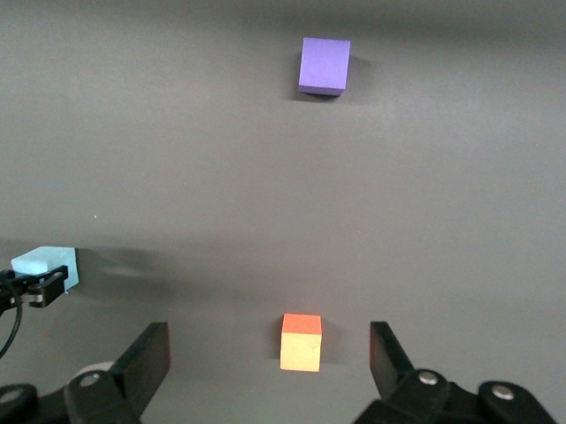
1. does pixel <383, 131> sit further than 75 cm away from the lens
No
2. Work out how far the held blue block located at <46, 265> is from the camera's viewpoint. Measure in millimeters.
From the viewpoint of this photo, the held blue block located at <46, 265> is 500 mm away.
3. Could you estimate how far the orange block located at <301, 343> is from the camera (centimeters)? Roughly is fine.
The camera sees the orange block located at <301, 343> at a depth of 51 cm.
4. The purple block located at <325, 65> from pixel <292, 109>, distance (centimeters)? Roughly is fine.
As the crow flies, the purple block located at <325, 65> to pixel <292, 109> is 9 cm.
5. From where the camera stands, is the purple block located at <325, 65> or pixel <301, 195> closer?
Between the purple block located at <325, 65> and pixel <301, 195>, the one closer to the camera is the purple block located at <325, 65>.
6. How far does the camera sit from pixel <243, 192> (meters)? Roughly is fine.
In camera coordinates, pixel <243, 192> has a depth of 0.53 m.
